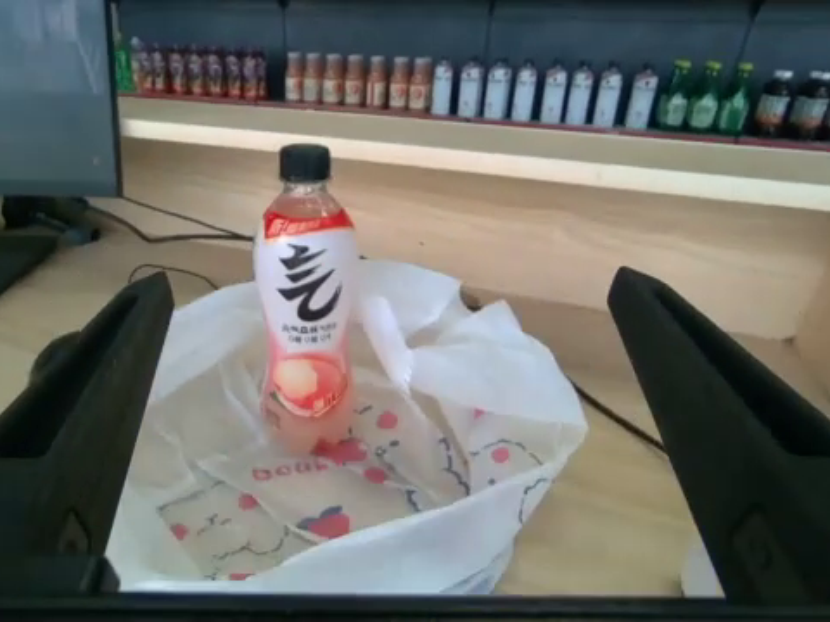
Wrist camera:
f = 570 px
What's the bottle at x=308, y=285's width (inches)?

2.2

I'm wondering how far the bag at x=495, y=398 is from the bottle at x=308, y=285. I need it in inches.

5.4

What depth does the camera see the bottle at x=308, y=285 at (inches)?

13.2

